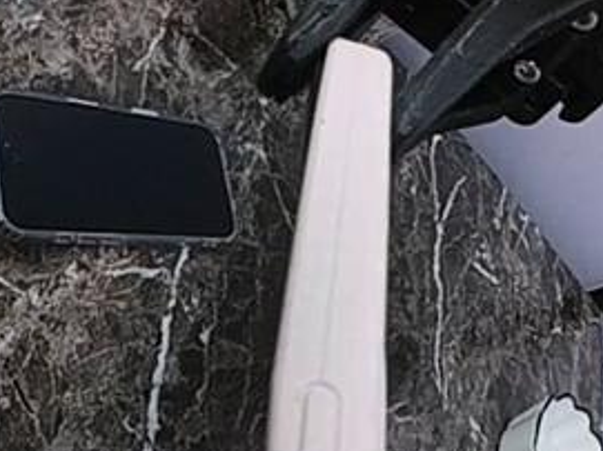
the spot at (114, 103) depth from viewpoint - 40.6 centimeters
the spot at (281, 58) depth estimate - 12.9 centimeters
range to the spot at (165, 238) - 38.8 centimeters
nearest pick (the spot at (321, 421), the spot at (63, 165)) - the spot at (321, 421)
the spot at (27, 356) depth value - 31.5 centimeters
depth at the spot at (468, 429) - 54.6 centimeters
